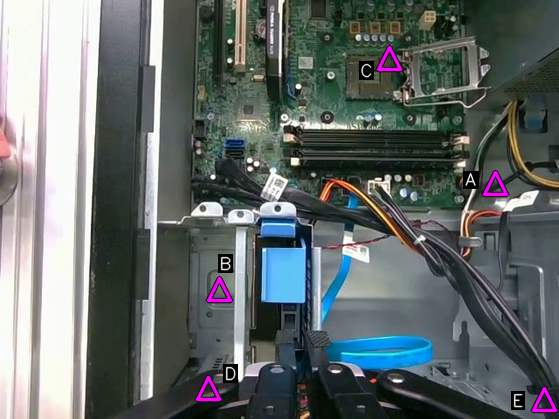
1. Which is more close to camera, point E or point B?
point E
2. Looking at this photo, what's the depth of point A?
12.5 inches
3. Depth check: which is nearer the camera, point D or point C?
point D
